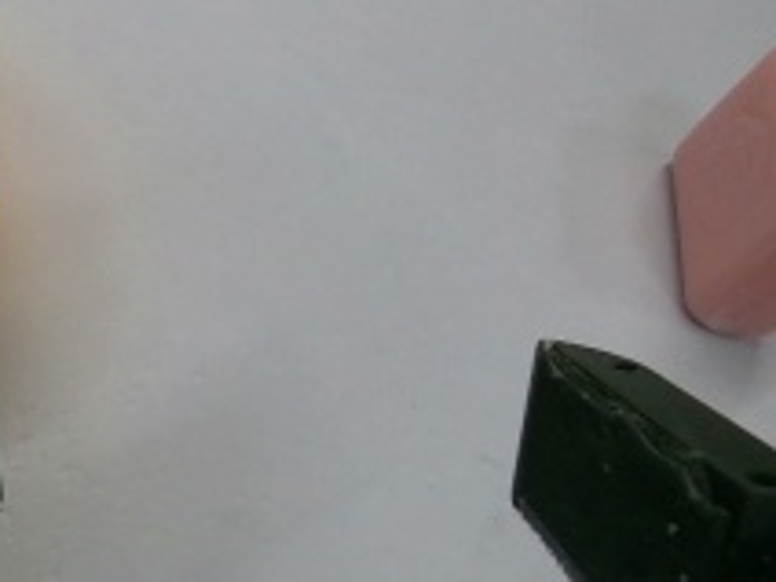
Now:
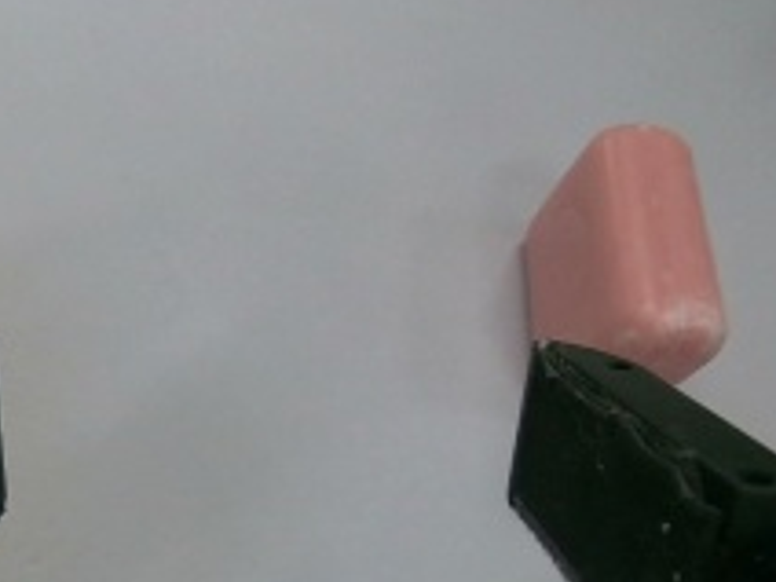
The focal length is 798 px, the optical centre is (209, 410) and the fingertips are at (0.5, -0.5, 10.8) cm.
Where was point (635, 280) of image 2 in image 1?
out of view
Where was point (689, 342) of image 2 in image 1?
out of view
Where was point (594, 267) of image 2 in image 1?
[775, 162]
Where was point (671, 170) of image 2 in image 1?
out of view
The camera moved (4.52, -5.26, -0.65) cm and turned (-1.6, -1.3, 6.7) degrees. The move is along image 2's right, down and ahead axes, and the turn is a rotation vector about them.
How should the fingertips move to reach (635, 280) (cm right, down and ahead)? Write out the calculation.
In image 1: out of view, so can't triangulate
Depth ≈ 20.3 cm
Right of the camera = (x − centre x) × depth ÷ focal length = (635 − 209) × 20.3 ÷ 798 = 10.8 cm
Down from the camera = (y − centre y) × depth ÷ focal length = (280 − 410) × 20.3 ÷ 798 = -3.3 cm
From the fingertips = (right, down, depth) − fingertips = (10.8, -3.3, 20.3) − (0.5, -0.5, 10.8) = (10.3, -2.8, 9.5) cm
Would closing now pinch that exact spot? no
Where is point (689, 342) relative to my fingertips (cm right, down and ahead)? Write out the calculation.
In image 1: out of view, so can't triangulate
Depth ≈ 19.5 cm
Right of the camera ≈ 11.9 cm
Down from the camera ≈ -1.7 cm
From the fingertips = (right, down, depth) − fingertips = (11.9, -1.7, 19.5) − (0.5, -0.5, 10.8) = (11.4, -1.2, 8.7) cm
Would closing now pinch that exact spot? no
